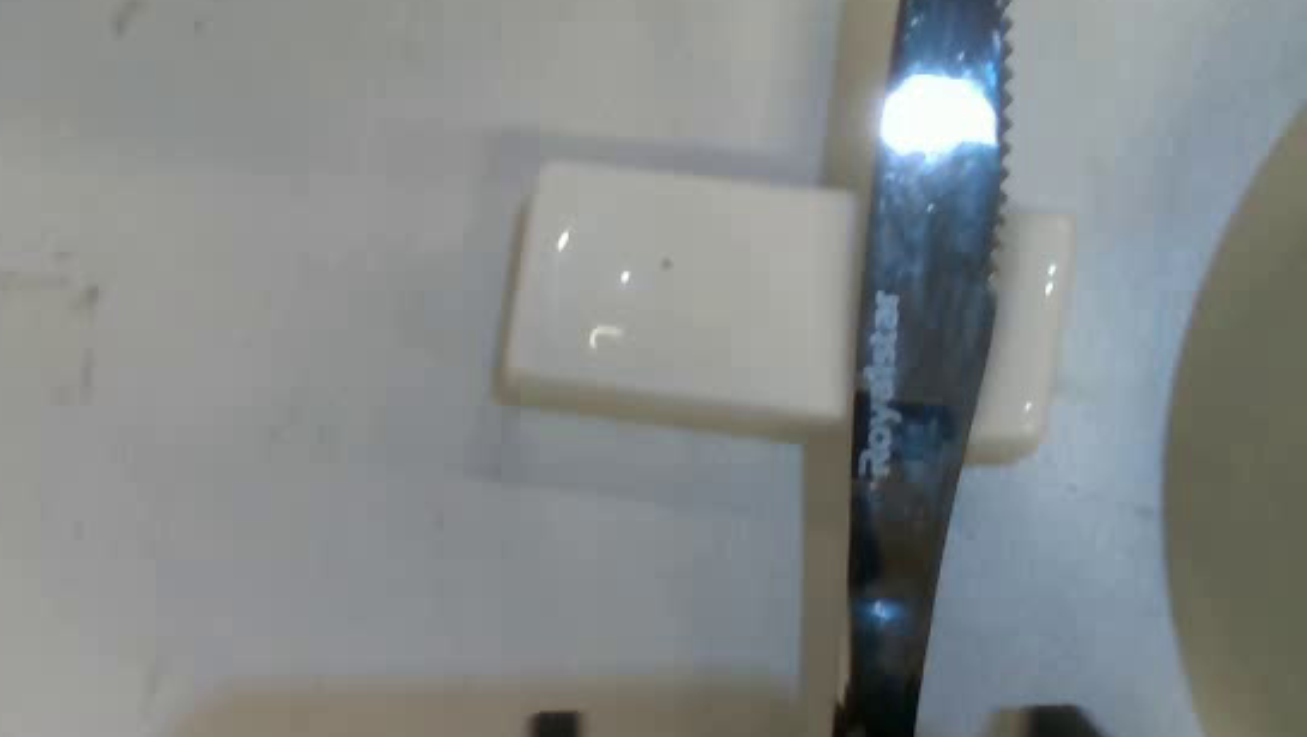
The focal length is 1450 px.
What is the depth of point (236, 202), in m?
0.222
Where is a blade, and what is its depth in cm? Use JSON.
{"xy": [926, 303], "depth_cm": 19.0}
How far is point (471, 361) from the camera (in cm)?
21.6
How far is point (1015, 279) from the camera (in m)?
0.191
